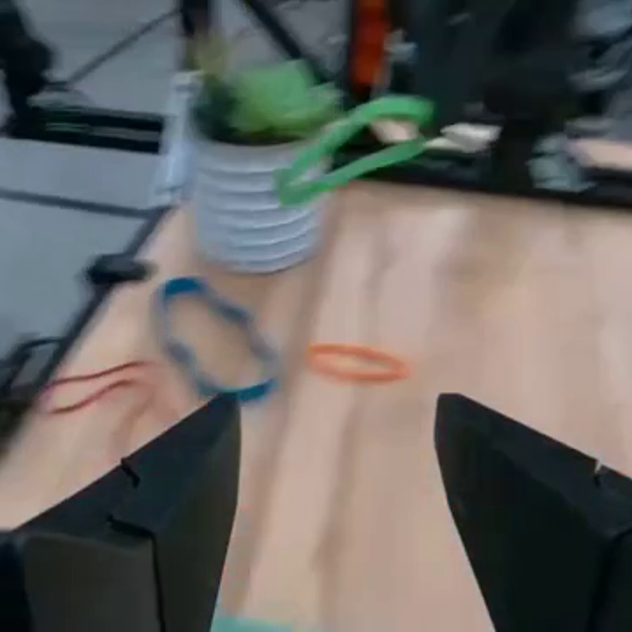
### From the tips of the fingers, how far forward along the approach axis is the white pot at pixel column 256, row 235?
About 39.9 centimeters.

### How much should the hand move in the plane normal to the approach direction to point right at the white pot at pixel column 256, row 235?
Left: 3.3 centimeters, then down: 5.1 centimeters.

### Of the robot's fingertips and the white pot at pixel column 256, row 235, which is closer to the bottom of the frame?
The robot's fingertips.

